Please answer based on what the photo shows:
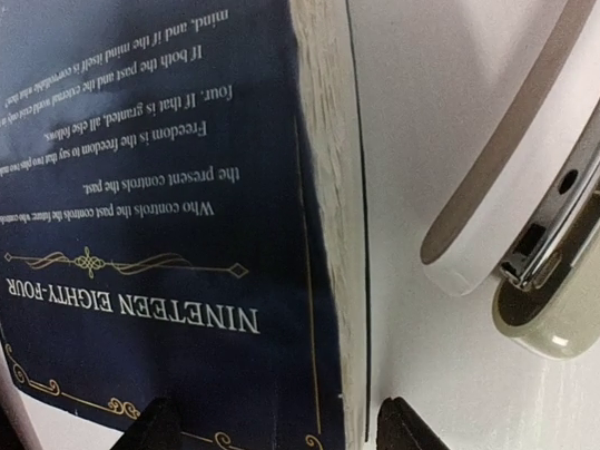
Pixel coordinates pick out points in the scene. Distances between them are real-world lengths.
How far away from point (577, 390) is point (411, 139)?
85 millimetres

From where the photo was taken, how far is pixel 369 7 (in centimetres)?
8.4

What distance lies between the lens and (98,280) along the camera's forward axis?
0.092 m

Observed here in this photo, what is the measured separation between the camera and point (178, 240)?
81 millimetres

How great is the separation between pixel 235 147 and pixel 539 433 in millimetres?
114

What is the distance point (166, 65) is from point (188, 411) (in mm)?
85

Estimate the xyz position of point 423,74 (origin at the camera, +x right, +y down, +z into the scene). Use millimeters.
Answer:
(29, -36, 83)

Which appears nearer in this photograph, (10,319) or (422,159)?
(422,159)

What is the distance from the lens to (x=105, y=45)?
80 millimetres

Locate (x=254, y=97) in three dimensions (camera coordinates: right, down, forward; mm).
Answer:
(-9, -24, 69)

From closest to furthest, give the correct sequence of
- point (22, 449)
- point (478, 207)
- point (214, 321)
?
point (478, 207), point (214, 321), point (22, 449)

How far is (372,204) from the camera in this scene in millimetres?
90

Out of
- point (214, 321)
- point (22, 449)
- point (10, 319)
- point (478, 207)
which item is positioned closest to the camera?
point (478, 207)

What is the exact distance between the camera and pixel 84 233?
91 millimetres

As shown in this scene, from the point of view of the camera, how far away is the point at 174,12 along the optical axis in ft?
0.236

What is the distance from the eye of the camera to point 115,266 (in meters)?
0.089

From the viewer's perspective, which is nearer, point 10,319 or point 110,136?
point 110,136

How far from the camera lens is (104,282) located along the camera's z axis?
0.301 feet

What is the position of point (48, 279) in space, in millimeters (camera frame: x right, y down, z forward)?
(-77, 17, 100)

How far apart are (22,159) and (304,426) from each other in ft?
0.362

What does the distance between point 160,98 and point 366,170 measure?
0.050 meters

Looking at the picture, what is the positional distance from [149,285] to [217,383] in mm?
29
